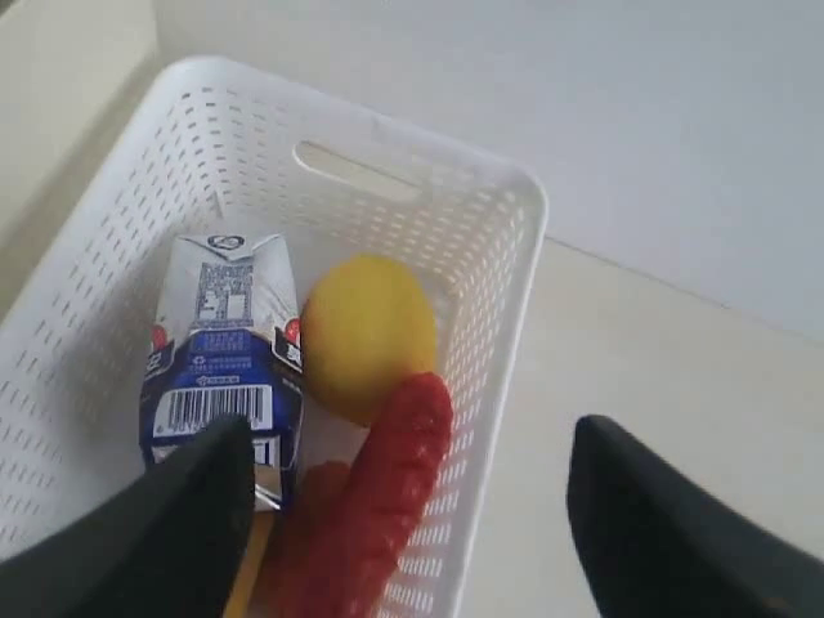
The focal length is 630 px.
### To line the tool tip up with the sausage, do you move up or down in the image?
down

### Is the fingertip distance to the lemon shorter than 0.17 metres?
yes

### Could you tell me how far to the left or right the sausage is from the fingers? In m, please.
0.013 metres to the left

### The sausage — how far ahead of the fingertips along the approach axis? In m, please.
~0.073 metres

